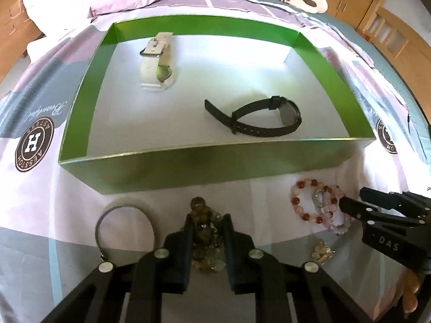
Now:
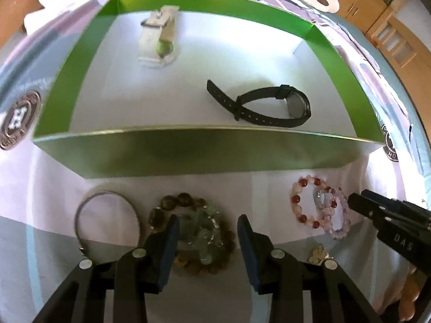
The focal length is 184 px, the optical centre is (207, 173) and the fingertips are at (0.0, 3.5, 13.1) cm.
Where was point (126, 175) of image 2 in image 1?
[139, 189]
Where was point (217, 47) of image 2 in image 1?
[212, 66]
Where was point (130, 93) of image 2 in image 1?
[135, 116]
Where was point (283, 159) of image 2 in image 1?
[279, 165]
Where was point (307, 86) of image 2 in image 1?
[299, 93]
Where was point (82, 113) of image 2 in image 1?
[95, 137]
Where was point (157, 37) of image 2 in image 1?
[156, 64]
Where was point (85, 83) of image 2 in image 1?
[96, 110]
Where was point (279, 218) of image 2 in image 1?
[280, 219]
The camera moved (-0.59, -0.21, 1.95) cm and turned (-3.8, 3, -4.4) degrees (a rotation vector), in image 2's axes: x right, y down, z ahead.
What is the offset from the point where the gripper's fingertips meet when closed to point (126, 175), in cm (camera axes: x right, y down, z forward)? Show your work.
Match in image 1: (139, 189)
Lens distortion: small
Corrected for the turn = (139, 189) rotated by (3.8, -3, 4.4) degrees = (127, 171)
Disparity in y = 171 - 175 = -4 px, too small to triangulate
Estimated depth: about 12.6 cm
Right of the camera: about -6.0 cm
Down from the camera: about 0.1 cm
From the fingertips = (right, down, depth) - fingertips = (-6.0, 0.1, 12.6) - (0.0, 3.5, 13.1) = (-6.0, -3.4, -0.5) cm
Between the fingers? no
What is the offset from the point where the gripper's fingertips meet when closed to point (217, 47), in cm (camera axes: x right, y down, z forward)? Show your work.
Match in image 1: (212, 66)
Lens distortion: too large to triangulate
Estimated depth: about 19.5 cm
Right of the camera: about 1.3 cm
Down from the camera: about -16.1 cm
From the fingertips = (right, down, depth) - fingertips = (1.3, -16.1, 19.5) - (0.0, 3.5, 13.1) = (1.3, -19.6, 6.4) cm
Between the fingers? no
